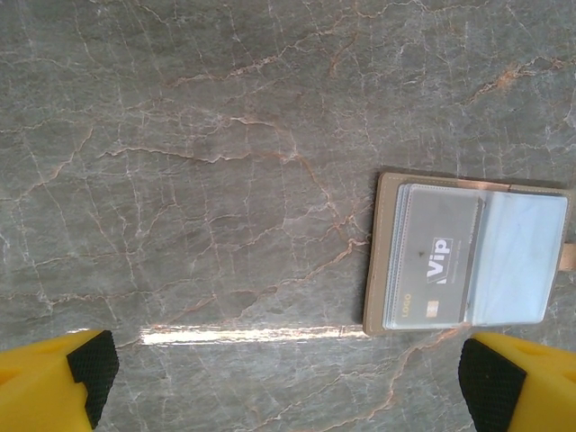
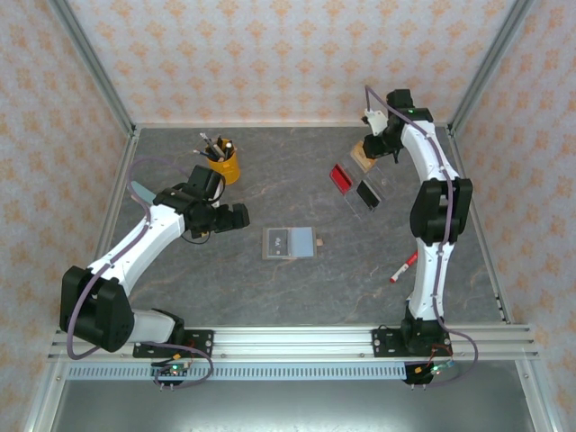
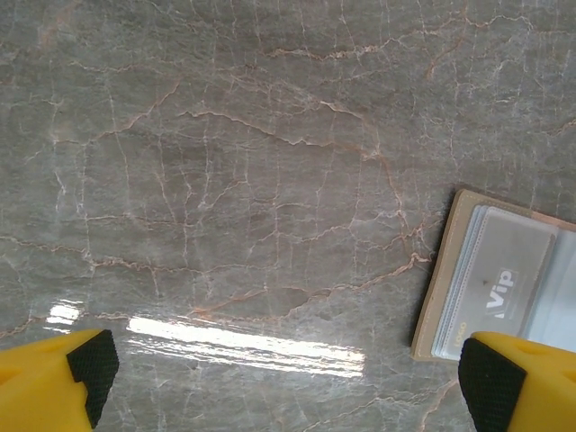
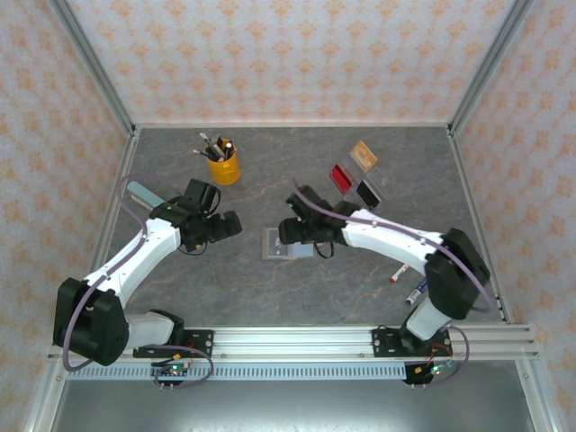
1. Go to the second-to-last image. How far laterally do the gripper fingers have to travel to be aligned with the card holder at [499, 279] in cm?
12.8 cm right
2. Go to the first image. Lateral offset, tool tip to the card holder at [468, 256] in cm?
12.0 cm right
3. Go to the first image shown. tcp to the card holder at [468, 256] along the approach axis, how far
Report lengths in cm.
13.3 cm
